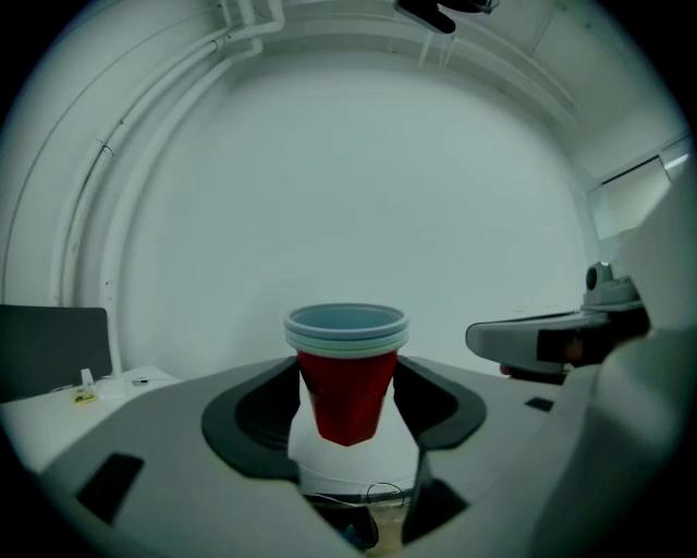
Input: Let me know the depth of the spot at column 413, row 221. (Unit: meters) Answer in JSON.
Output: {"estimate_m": 0.451}
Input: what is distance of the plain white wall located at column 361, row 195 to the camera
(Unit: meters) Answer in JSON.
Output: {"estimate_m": 0.455}
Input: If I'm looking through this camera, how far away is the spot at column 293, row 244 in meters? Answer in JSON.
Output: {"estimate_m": 0.441}
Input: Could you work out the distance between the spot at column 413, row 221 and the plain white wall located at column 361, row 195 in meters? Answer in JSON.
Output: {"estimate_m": 0.172}
